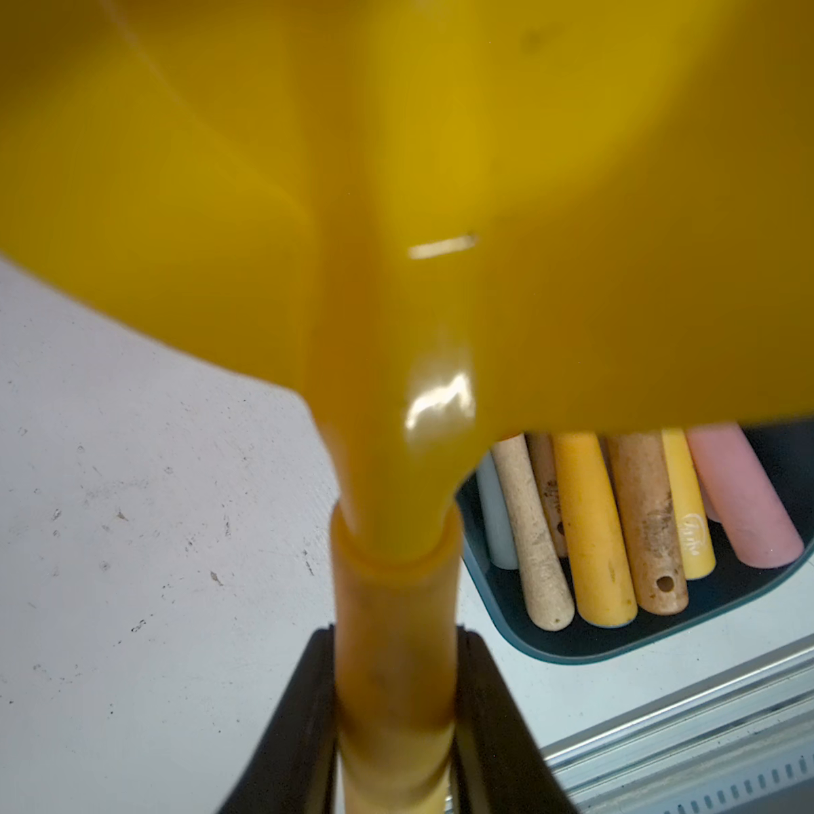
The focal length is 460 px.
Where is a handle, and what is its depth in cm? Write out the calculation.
Position in the image: (598, 557)
Endpoints: (565, 534), (619, 524)
Apparent span = sqrt((619 - 565)**2 + (534 - 524)**2) = 55 px
Actual span ~ 2.3 cm
Distance = focal length * actual span / apparent span = 460 * 2.3 / 55 = 19.2 cm
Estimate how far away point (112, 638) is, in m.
0.28
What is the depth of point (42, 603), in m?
0.27
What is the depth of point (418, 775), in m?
0.08
